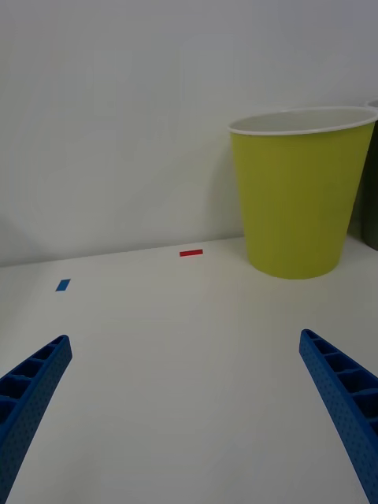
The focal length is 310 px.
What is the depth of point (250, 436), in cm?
28.0
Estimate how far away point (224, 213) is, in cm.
62.7
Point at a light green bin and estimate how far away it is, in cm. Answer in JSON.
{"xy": [297, 196], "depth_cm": 40.9}
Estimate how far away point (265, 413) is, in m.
0.297
